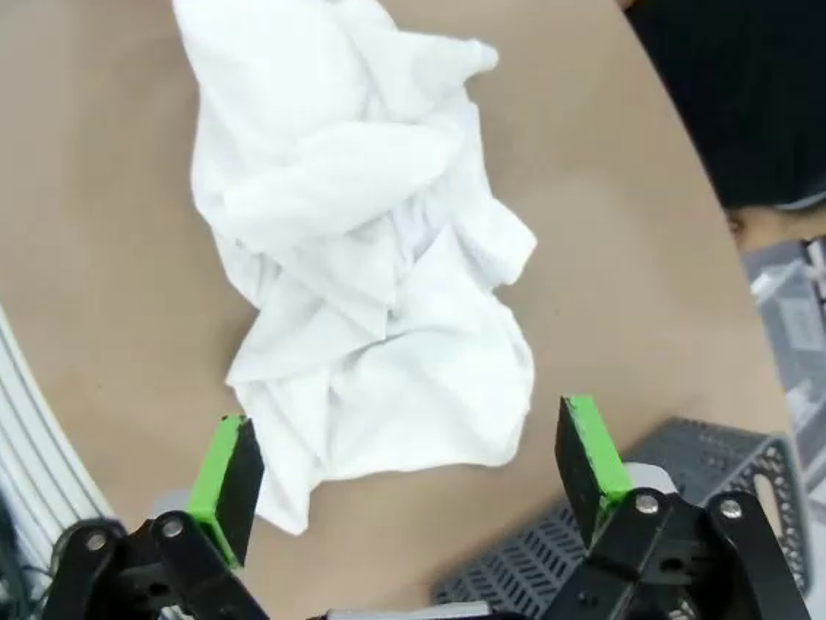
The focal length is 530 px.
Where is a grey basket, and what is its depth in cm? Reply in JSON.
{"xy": [708, 459], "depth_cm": 35.0}
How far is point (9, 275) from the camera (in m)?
0.314
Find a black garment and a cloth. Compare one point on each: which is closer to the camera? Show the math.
Black garment: at (771, 35), depth ≈ 42.3 cm
Cloth: at (364, 233), depth ≈ 32.4 cm
Comparison: 32.4 < 42.3
Answer: cloth
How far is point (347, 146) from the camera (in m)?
0.312
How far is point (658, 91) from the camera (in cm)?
44.4
